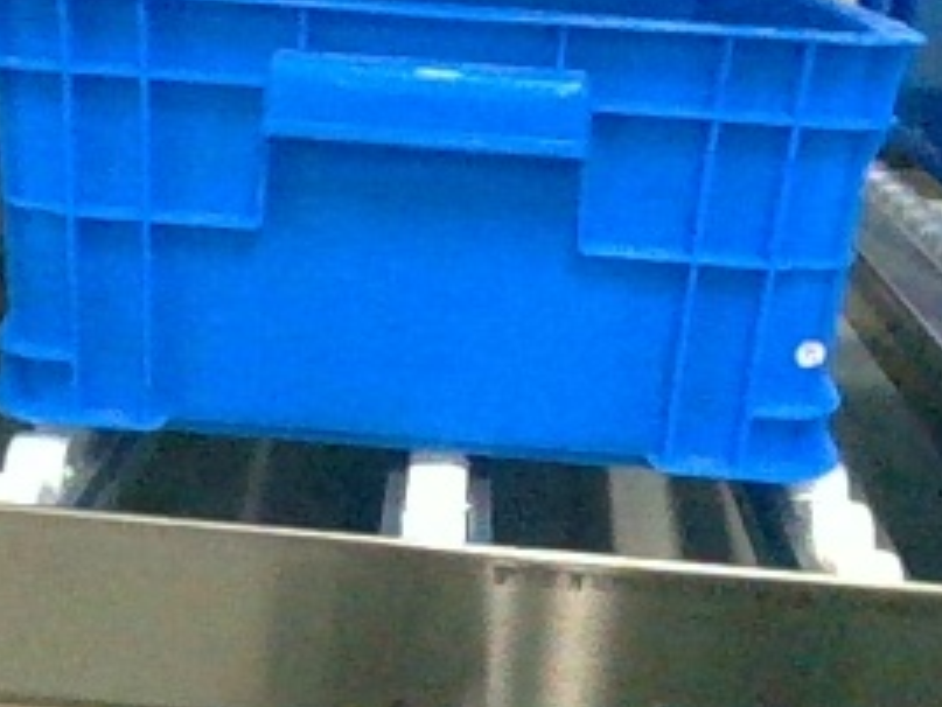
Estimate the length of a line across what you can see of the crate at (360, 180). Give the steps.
True size ≈ 28.8 cm
Endpoints: (1, 152), (856, 219)
Size in the image = sqrt((856 - 1)^2 + (219 - 152)^2) = 858 px
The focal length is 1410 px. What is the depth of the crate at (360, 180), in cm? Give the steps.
Depth = focal length * true size / size in the image = 1410 * 28.8 / 858 = 47.3 cm
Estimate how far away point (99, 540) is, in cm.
41.8
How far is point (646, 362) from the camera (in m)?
0.494
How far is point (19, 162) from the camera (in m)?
0.474
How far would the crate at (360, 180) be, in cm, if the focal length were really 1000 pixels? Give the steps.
Depth = focal length * true size / size in the image = 1000 * 28.8 / 858 = 33.6 cm
